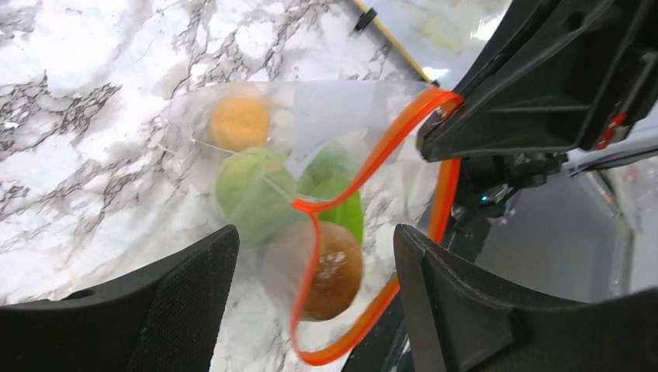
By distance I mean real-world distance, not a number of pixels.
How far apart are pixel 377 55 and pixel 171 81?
0.313 meters

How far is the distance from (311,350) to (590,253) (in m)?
0.691

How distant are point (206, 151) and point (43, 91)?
5.71 inches

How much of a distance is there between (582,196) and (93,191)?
0.918m

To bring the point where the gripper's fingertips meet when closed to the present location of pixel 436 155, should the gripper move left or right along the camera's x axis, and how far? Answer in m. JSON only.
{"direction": "right", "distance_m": 0.059}

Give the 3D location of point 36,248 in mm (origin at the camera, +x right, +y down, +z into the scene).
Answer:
(-241, 47, 271)

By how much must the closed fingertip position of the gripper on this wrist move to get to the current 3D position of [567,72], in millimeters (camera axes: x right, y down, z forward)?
(121, -75, 11)

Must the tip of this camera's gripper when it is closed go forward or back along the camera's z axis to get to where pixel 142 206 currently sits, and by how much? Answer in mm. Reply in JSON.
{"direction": "forward", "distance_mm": 167}

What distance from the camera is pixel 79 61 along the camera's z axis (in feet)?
1.039

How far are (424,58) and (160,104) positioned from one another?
38.8 centimetres

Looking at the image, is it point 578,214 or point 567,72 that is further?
point 578,214

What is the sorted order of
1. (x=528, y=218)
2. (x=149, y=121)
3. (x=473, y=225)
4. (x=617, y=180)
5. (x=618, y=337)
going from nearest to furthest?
1. (x=618, y=337)
2. (x=149, y=121)
3. (x=473, y=225)
4. (x=528, y=218)
5. (x=617, y=180)

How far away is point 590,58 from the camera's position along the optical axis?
152 mm

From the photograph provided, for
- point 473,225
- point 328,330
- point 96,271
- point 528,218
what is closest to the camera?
point 96,271

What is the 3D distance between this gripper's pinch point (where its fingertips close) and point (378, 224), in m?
0.314

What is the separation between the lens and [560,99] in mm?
164

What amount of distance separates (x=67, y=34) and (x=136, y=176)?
0.150 meters

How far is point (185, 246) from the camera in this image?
1.077 ft

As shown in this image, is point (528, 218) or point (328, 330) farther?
point (528, 218)

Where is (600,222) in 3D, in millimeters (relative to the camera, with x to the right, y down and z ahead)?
(633, 75, 783)

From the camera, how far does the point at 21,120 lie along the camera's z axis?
285mm

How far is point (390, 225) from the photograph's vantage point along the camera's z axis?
46.4cm

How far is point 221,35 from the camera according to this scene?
0.399 metres

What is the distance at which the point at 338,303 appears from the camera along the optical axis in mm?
237

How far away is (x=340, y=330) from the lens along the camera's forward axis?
1.282ft

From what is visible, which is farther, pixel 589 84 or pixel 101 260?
pixel 101 260

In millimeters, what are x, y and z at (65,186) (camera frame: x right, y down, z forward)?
(-233, -3, 290)
